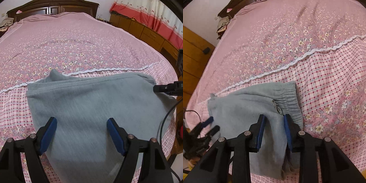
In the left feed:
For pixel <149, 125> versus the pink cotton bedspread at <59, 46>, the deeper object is the pink cotton bedspread at <59, 46>.
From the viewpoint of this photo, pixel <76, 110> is eleven centimetres away.
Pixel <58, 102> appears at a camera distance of eleven centimetres.
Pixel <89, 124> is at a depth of eleven centimetres.
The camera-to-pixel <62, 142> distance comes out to nine centimetres.
